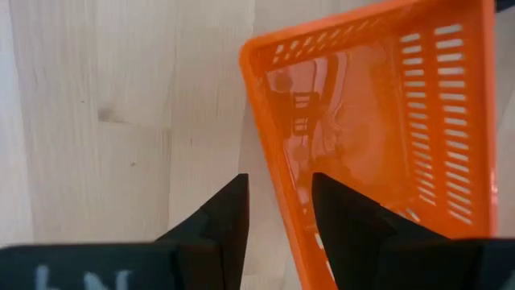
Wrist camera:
[INFO] the orange basket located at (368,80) approach depth from fingertips (mm): 78
[INFO] required lateral move for the orange basket: right
[INFO] vertical aim offset for the orange basket, gripper frame (mm): up by 36
